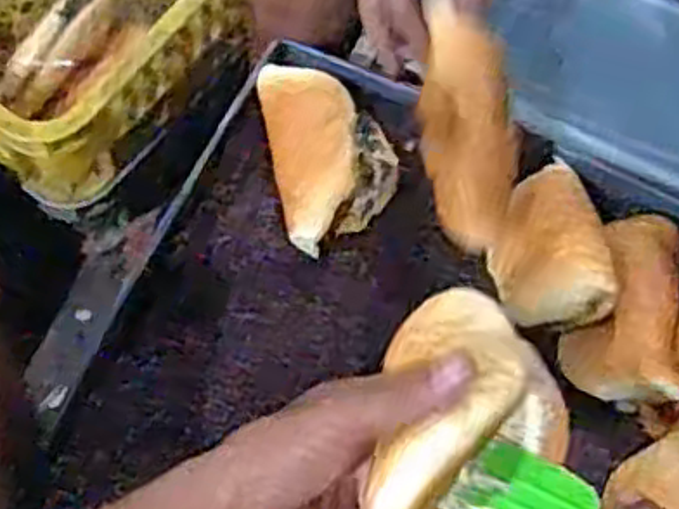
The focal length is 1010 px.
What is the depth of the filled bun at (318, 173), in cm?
73.5
